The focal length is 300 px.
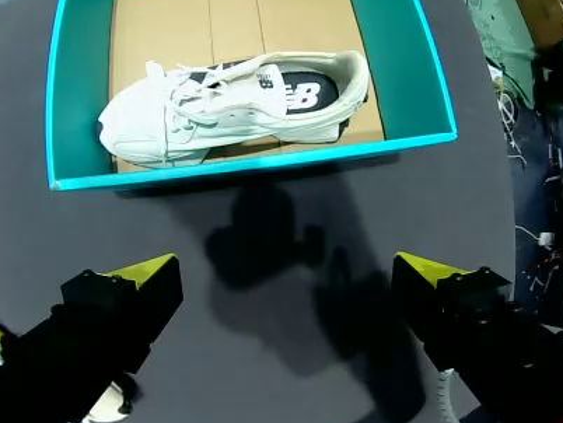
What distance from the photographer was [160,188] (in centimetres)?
33.6

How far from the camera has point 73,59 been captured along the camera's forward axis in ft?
0.692

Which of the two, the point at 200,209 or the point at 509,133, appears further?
the point at 509,133

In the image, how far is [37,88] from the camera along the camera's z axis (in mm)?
293

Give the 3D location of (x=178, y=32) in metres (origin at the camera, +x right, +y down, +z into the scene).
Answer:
(-0.136, -0.224, 0.315)

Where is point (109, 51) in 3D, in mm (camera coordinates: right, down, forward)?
(-231, -199, 301)

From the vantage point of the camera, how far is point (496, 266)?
0.432 metres

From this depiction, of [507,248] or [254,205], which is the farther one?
[507,248]

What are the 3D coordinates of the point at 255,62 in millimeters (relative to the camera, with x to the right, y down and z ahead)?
(-24, -134, 244)

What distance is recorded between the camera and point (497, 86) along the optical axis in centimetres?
123.9

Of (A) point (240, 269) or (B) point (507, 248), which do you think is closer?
(A) point (240, 269)

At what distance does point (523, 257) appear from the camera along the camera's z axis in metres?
1.387

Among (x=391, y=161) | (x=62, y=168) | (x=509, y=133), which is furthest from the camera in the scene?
(x=509, y=133)

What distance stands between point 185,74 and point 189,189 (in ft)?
0.446

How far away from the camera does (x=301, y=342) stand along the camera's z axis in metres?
0.378

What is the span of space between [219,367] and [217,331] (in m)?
0.061

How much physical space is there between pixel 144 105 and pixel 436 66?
11.34 inches

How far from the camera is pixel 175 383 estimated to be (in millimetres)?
357

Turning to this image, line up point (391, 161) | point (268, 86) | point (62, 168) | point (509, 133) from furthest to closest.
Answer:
point (509, 133)
point (391, 161)
point (268, 86)
point (62, 168)

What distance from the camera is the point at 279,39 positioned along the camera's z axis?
33.7 cm

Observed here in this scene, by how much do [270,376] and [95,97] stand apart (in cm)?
42.1

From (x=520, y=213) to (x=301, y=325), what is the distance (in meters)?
1.693

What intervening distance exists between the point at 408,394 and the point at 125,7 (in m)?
0.756
